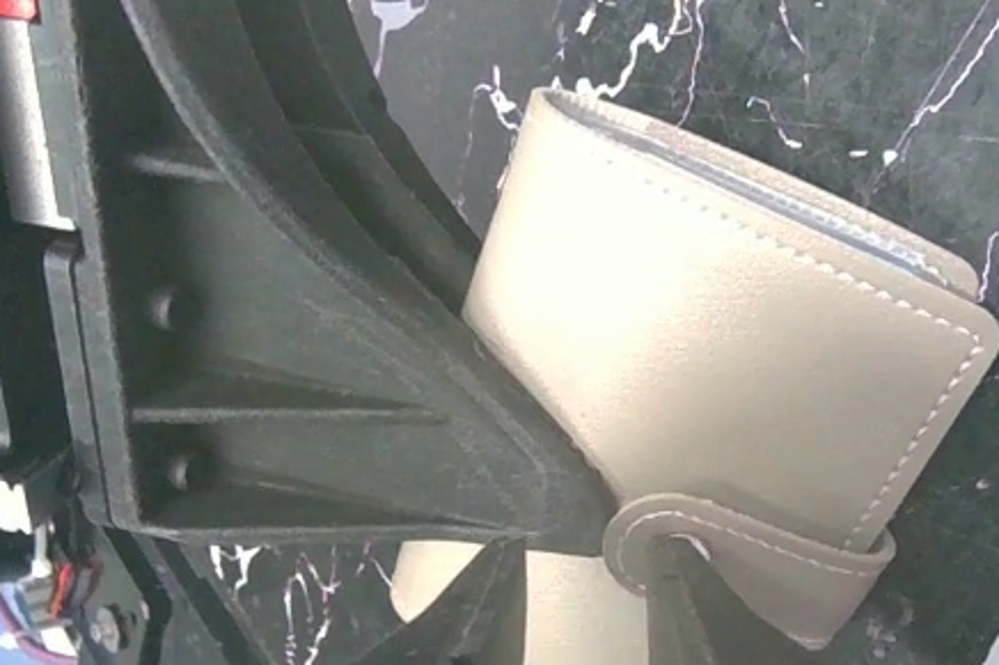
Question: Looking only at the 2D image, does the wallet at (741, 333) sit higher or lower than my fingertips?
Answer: The wallet at (741, 333) is higher in the 2D image.

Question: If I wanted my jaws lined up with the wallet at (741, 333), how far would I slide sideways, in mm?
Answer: Right 24 millimeters.

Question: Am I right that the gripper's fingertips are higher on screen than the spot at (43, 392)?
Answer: No.

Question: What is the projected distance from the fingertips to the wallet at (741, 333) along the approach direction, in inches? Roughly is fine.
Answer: About 1 inch.

